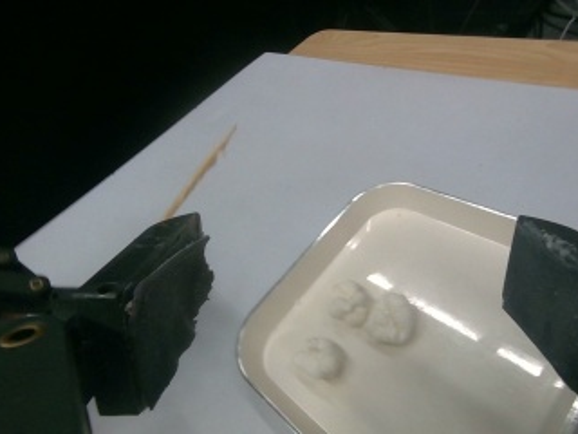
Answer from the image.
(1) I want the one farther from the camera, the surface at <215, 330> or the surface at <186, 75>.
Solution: the surface at <186, 75>
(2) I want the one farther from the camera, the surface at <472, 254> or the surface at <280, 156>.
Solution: the surface at <280, 156>
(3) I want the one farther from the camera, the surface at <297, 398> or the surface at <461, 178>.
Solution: the surface at <461, 178>
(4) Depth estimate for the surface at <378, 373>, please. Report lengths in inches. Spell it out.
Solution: eight inches
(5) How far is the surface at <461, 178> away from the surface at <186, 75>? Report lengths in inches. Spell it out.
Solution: thirty-nine inches
